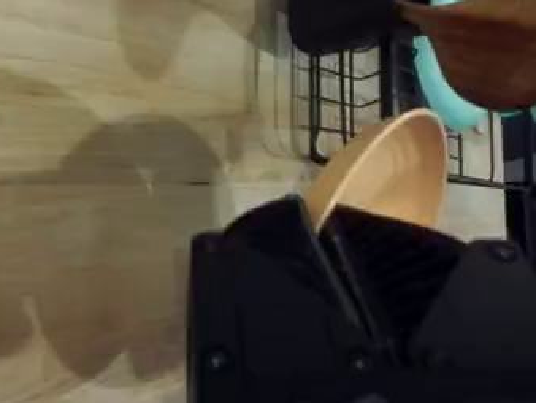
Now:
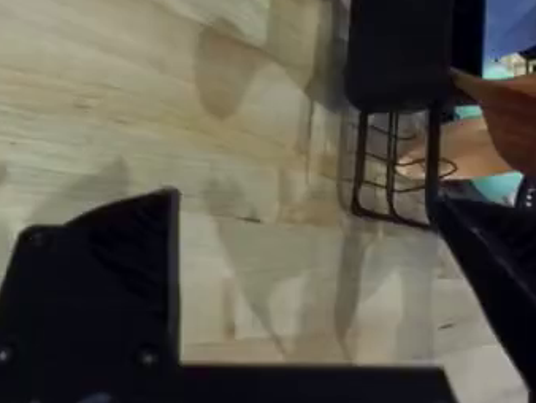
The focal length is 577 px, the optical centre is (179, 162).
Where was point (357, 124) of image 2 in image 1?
[307, 68]
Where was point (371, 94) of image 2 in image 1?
[317, 34]
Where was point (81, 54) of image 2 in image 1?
out of view
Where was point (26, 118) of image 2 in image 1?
out of view
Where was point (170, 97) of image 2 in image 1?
[91, 61]
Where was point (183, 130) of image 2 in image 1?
[110, 96]
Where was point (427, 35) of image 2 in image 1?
out of view
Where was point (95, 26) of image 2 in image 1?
out of view
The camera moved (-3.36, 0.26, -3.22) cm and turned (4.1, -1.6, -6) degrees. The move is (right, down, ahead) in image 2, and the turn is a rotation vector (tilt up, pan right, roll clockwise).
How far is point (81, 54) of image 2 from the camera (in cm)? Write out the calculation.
Same point in image 1: out of view, so can't triangulate
Estimated depth ≈ 35.0 cm
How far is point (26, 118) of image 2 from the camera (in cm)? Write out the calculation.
Same point in image 1: out of view, so can't triangulate
Estimated depth ≈ 32.3 cm
